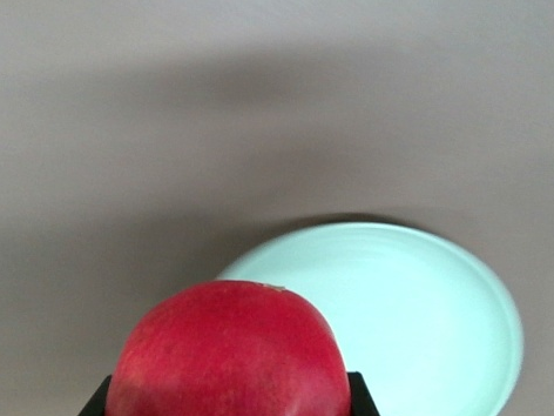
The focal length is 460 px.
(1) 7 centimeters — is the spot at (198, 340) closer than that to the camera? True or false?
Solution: False.
